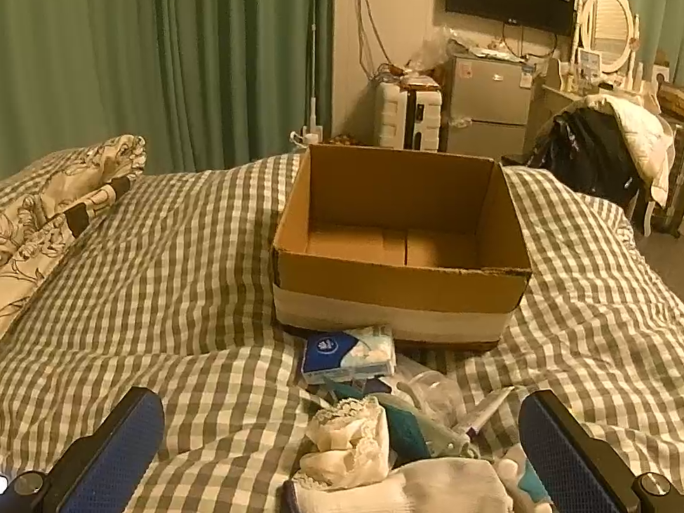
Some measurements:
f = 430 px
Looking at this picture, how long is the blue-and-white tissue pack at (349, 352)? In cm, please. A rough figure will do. Around 7 cm, longest side.
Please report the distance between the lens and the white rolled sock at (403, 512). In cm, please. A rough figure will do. Around 20 cm.
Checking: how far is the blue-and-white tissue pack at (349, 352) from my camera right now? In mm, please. Close to 337 mm.
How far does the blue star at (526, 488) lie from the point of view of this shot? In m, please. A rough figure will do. Roughly 0.20 m.
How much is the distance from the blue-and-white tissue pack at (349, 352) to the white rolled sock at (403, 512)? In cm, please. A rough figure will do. Roughly 15 cm.
